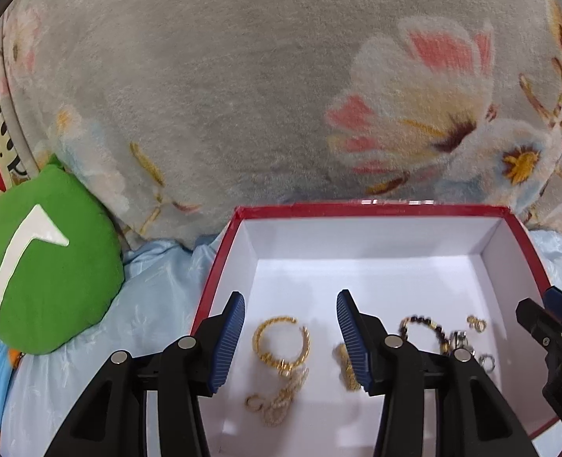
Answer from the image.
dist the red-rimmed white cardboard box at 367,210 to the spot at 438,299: 13.7cm.
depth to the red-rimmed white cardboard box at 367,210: 23.2cm.
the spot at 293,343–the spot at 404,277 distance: 15.1cm.
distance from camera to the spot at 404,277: 25.8cm.
